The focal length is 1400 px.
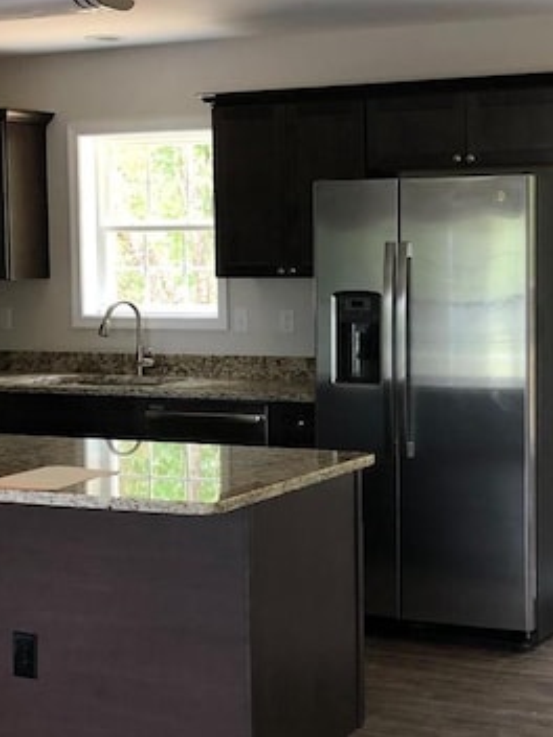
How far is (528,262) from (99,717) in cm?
233

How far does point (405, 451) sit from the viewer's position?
17.7 feet

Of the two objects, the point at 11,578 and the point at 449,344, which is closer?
the point at 11,578

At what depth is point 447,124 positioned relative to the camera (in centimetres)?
569

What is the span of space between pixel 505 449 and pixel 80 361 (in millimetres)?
2663

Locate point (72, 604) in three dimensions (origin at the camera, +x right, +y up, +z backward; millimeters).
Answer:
(-531, -617, -3749)

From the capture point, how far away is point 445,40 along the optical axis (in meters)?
6.03

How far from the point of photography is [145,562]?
143 inches

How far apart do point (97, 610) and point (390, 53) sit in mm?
3329

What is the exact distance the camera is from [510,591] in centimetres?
524

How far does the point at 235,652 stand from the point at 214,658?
66mm

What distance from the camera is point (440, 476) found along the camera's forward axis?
5341 millimetres

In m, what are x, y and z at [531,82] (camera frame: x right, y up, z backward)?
(1.02, 1.15, -5.50)

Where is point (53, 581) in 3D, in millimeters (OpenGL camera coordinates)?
(-583, -560, -3773)

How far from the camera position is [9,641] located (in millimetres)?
3864

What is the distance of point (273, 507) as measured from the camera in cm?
360

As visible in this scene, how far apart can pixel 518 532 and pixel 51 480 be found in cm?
212

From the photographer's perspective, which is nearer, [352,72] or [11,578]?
[11,578]

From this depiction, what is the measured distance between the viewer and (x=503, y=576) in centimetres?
525

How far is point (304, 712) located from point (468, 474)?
5.65ft

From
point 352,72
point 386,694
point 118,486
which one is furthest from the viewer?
point 352,72

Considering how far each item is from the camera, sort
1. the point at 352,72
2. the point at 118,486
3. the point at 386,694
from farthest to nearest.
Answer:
the point at 352,72 > the point at 386,694 > the point at 118,486

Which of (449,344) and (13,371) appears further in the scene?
(13,371)
